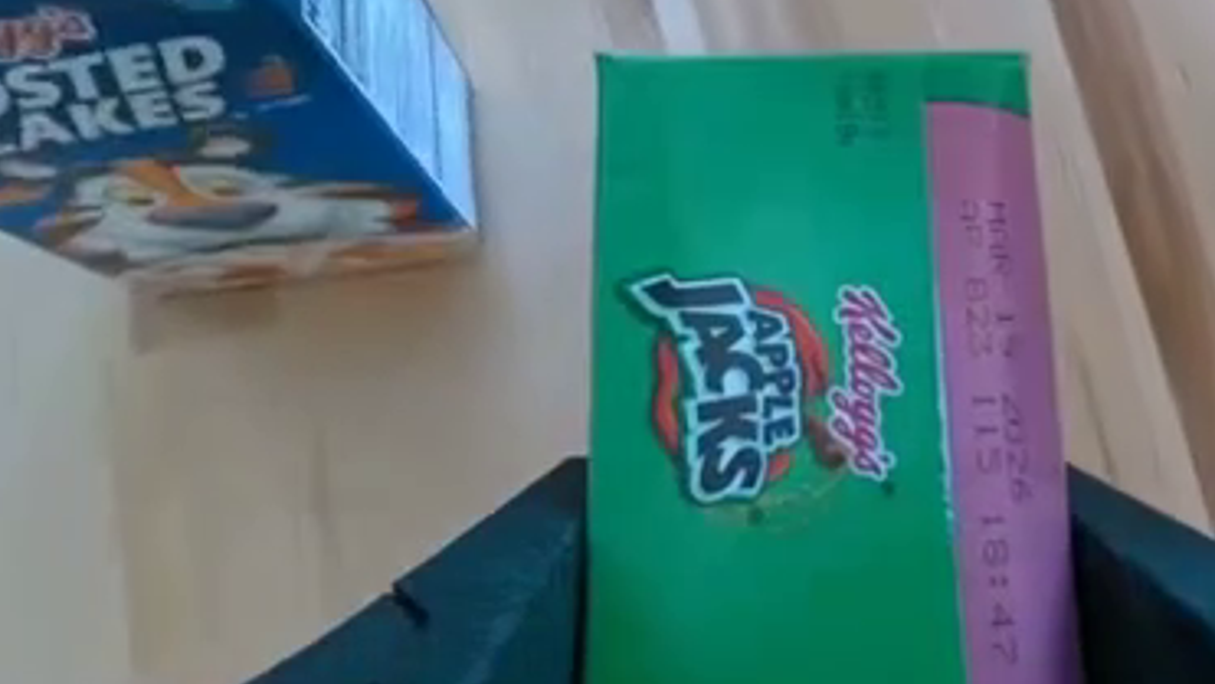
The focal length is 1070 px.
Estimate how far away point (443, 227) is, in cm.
20.9
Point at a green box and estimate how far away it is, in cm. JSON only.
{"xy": [830, 594], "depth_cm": 8.5}
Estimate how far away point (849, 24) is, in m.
0.24
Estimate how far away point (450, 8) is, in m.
0.24
